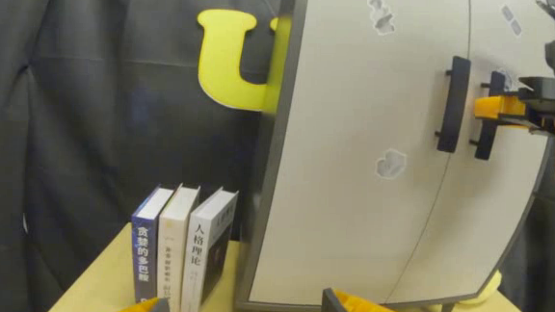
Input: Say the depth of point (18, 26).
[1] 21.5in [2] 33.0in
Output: 1
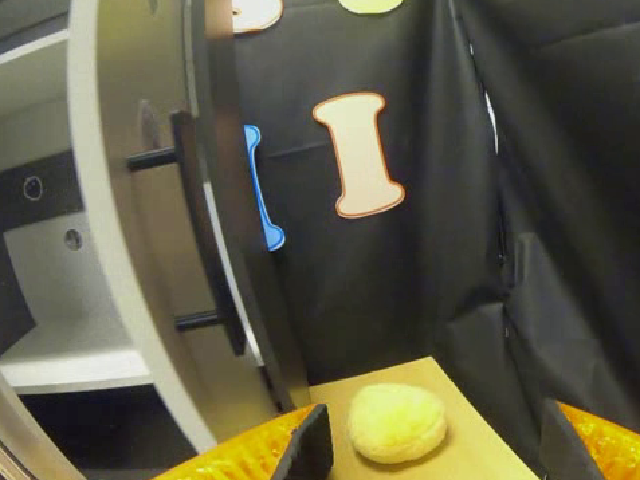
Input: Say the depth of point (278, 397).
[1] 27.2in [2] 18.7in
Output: 2
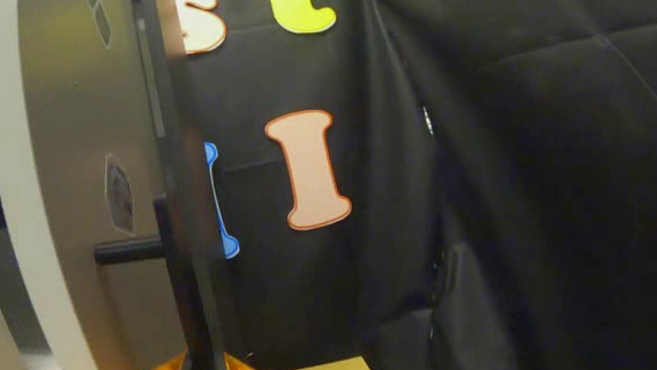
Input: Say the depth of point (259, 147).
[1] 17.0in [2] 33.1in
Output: 2
